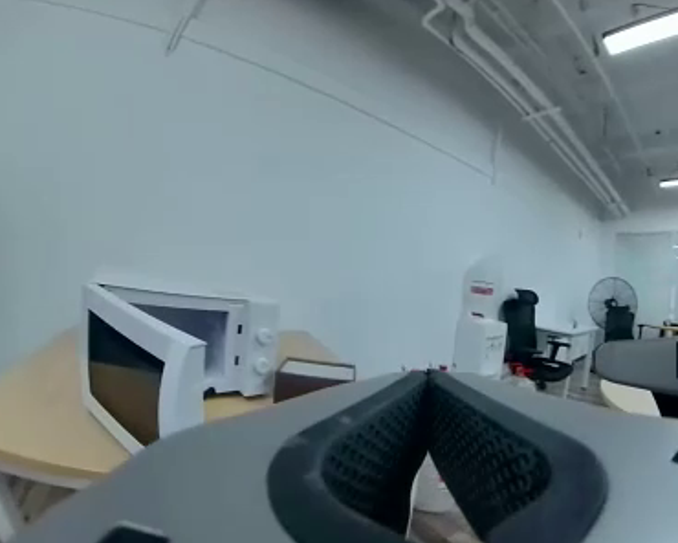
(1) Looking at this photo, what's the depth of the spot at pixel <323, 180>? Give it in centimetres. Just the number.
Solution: 173.7
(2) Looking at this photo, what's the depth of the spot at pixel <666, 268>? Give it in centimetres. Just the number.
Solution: 250.9
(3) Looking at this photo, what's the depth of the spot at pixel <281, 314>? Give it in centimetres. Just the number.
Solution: 169.6
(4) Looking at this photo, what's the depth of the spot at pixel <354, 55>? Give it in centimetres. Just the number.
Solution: 173.0
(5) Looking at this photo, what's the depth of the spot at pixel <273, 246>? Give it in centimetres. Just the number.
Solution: 166.1
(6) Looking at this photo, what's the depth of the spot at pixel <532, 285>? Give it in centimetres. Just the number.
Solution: 266.4
